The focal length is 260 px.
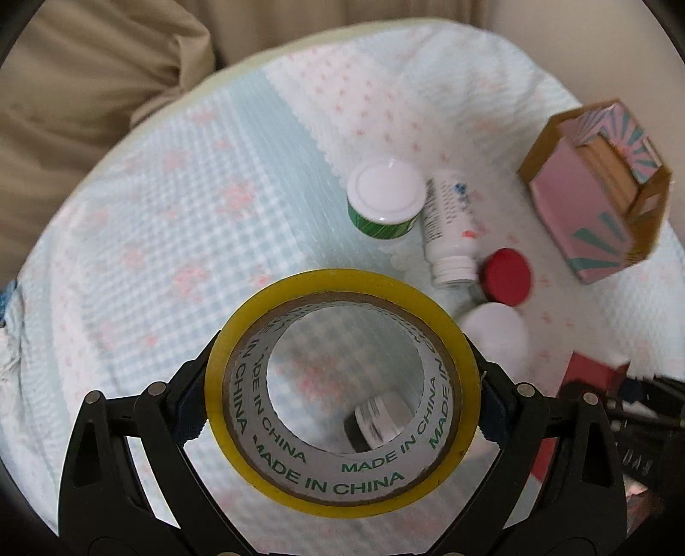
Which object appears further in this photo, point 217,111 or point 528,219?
point 217,111

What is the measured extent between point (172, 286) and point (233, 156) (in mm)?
203

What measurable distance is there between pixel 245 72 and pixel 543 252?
23.71 inches

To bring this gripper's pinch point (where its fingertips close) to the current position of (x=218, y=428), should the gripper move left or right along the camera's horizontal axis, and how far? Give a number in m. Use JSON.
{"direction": "left", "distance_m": 0.046}

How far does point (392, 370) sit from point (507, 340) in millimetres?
110

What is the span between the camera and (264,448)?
87 millimetres

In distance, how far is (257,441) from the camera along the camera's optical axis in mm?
87

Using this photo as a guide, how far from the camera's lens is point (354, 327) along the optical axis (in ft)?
0.810

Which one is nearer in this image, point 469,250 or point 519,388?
point 519,388

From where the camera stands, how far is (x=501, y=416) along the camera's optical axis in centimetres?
6.2

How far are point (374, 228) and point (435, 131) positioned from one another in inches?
7.99

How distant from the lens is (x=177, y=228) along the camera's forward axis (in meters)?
0.310

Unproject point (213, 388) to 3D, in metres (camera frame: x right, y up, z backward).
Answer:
(-0.046, -0.044, -0.079)

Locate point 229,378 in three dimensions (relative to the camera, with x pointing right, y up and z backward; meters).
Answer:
(-0.040, -0.040, -0.082)

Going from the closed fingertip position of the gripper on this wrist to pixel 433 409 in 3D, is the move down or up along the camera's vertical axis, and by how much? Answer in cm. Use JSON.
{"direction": "down", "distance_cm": 2.6}

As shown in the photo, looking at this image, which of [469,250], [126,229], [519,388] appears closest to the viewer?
[519,388]

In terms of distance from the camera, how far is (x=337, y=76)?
0.381 meters

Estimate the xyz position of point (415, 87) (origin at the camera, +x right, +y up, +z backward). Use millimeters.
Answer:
(124, 307, -364)

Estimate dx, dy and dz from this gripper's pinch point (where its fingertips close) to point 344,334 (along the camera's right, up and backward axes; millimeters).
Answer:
(2, -30, -115)

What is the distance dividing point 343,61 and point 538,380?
59.2 cm

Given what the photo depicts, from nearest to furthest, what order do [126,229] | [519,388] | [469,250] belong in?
[519,388] < [469,250] < [126,229]

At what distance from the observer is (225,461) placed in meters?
0.211

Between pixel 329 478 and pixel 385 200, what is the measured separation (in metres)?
0.221

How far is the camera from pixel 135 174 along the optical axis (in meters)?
0.360

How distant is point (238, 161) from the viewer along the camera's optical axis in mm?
337

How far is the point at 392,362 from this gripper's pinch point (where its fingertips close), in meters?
0.123

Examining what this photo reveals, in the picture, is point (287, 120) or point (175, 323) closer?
point (175, 323)
